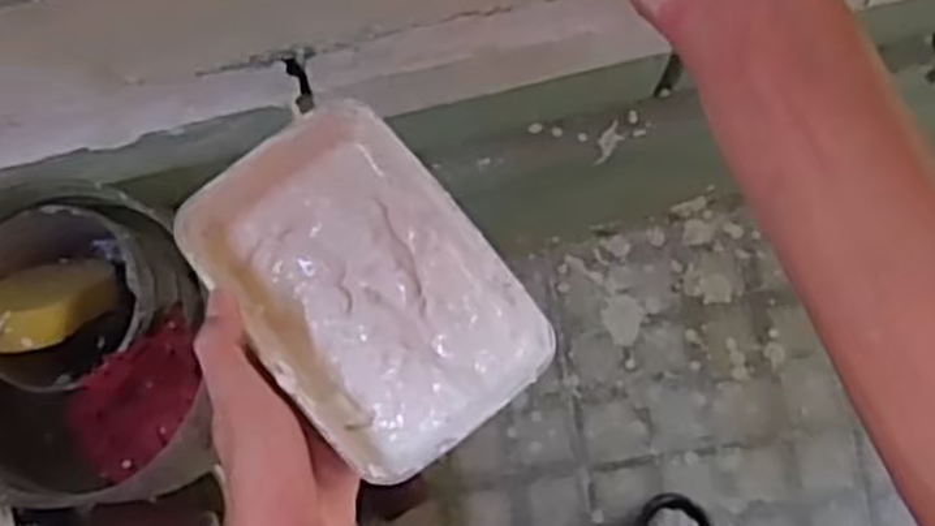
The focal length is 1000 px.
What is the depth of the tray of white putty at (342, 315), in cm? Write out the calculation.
Endpoints: (252, 150), (475, 429)
Real size ≈ 17.4 cm
Size in pixels = √((475 − 252)² + (429 − 150)²) = 357 px
Distance from the camera = focal length × real size / size in pixels = 1000 × 17.4 / 357 = 48.7 cm
